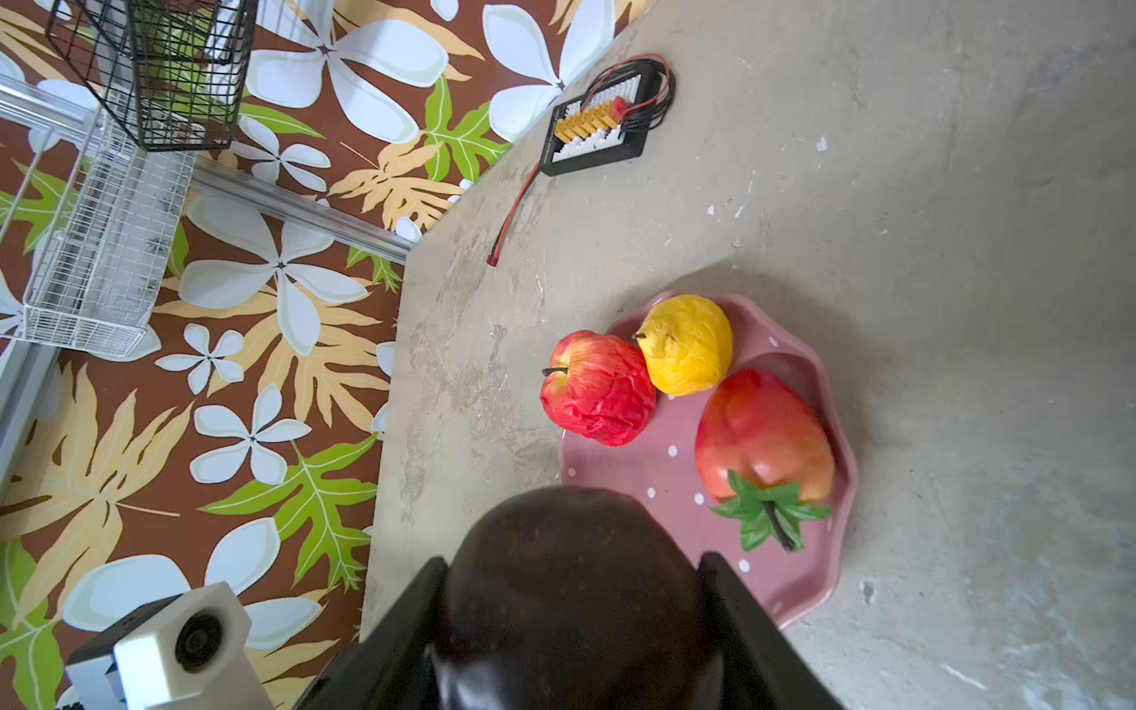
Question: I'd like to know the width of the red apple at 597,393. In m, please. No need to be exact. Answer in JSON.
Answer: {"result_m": 0.07}

